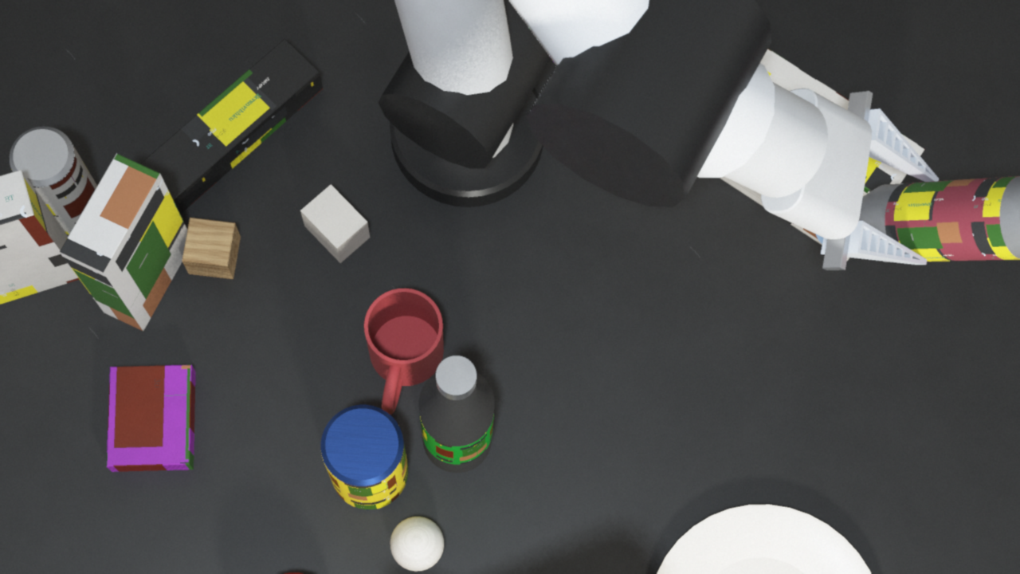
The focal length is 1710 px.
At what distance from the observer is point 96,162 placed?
5.078 ft

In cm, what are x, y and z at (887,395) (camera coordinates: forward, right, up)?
(150.4, 33.2, -9.6)

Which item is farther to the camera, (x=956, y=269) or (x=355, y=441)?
(x=956, y=269)

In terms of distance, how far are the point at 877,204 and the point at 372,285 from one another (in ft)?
1.598

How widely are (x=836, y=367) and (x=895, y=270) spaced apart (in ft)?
0.351

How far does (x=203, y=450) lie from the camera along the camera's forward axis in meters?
1.474

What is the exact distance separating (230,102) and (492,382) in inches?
13.49

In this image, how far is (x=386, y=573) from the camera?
57.00 inches

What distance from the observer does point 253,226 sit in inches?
60.39

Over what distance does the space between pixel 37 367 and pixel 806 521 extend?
679 millimetres

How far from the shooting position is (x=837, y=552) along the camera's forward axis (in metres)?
1.447

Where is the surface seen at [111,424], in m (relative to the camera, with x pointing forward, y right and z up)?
(1.453, -0.339, -0.117)

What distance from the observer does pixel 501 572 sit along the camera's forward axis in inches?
57.12

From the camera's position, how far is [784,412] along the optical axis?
1.497 meters

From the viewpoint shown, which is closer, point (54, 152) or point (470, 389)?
point (470, 389)

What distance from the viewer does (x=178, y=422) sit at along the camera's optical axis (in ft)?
4.773
